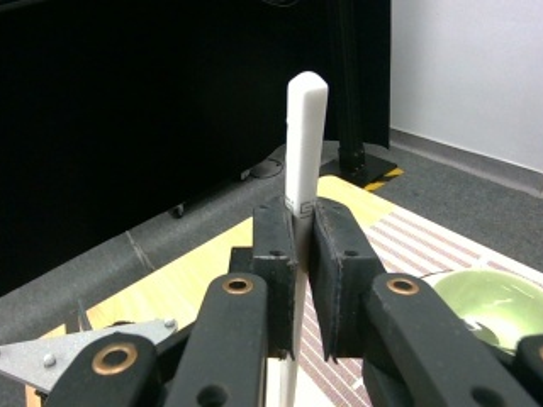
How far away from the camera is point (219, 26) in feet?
4.619

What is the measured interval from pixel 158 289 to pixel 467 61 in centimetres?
146.4

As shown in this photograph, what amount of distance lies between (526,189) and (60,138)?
1758 mm

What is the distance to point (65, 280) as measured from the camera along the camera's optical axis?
5.312 ft

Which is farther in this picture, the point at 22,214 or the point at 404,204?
the point at 404,204

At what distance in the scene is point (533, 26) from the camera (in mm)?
1213

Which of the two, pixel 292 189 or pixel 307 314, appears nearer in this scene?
pixel 292 189

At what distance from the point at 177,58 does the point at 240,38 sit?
0.276 meters

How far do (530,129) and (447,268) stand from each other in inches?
47.36

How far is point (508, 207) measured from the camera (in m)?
1.399

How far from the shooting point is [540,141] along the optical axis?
136.7 cm

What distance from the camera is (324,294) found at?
0.084 m

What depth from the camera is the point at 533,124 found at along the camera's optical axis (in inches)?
53.48

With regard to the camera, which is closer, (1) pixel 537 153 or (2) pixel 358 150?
(1) pixel 537 153

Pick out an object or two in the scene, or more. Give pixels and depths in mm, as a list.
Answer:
- flat-topped white stick (304, 139): 88 mm

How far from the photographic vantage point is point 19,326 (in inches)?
57.18

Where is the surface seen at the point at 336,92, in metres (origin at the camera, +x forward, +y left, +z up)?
(1.621, -0.286, 0.488)

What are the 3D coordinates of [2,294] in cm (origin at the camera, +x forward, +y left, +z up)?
(137.6, 102.4, -34.6)
